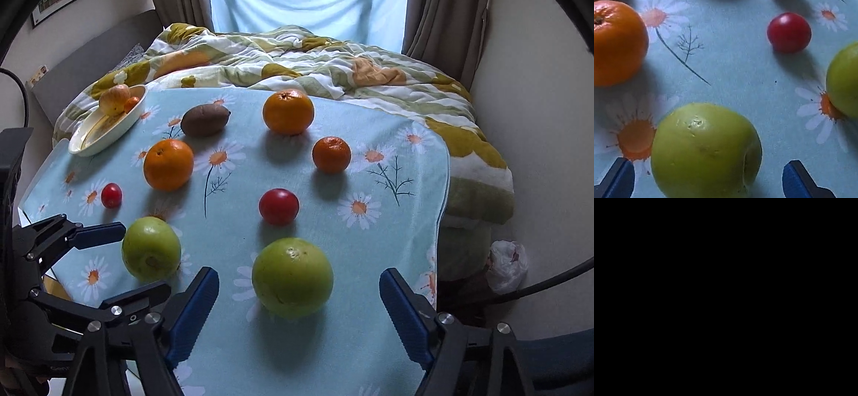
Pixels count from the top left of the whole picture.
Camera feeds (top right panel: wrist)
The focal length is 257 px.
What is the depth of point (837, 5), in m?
0.232
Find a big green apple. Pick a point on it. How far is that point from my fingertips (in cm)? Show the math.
Where the fingertips would meet: at (709, 162), depth ≈ 13.1 cm
Big green apple: at (705, 158), depth ≈ 9.7 cm
Forward = object depth − fingertip depth = 9.7 − 13.1 = -3.4 cm
Right of the fingertips ≈ -0.1 cm
Down from the fingertips ≈ -1.1 cm
Distance = √(forward² + right² + down²) = √((-3.4)² + (-0.1)² + (-1.1)²) = 3.6 cm
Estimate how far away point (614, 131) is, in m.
0.150
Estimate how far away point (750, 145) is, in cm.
10.7
